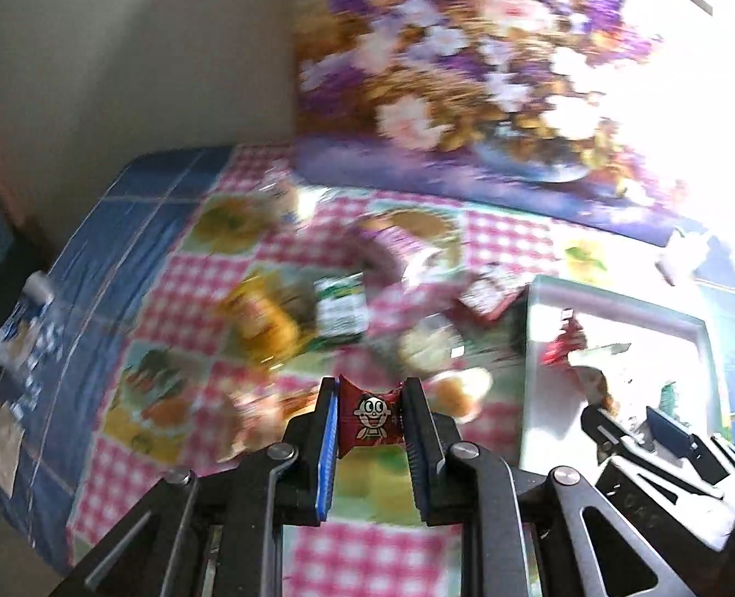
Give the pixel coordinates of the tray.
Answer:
(535, 368)

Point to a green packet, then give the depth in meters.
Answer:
(339, 312), 0.313 meters

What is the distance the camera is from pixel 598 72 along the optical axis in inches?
10.36

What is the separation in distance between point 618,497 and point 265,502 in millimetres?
139

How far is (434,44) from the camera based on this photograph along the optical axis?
298 millimetres

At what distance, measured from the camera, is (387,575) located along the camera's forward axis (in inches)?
7.99

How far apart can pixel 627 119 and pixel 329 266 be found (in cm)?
42.9

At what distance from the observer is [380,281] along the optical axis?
0.360m

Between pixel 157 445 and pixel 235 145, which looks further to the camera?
pixel 235 145

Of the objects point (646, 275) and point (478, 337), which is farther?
point (646, 275)

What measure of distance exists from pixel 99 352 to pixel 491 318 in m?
0.453

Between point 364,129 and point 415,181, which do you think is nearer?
point 364,129

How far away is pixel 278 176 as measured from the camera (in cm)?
38.9

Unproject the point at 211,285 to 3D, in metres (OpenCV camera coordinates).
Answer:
(-0.182, -0.015, 0.364)

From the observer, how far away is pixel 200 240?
406 millimetres

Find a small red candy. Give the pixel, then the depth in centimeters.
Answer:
[370, 413], 11.0 centimeters

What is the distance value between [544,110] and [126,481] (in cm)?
61.9

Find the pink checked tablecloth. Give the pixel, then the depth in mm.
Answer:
(358,573), 205 mm

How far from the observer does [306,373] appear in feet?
1.003

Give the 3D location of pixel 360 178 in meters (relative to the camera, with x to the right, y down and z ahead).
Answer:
(-0.009, -0.161, 0.435)

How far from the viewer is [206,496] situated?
63mm
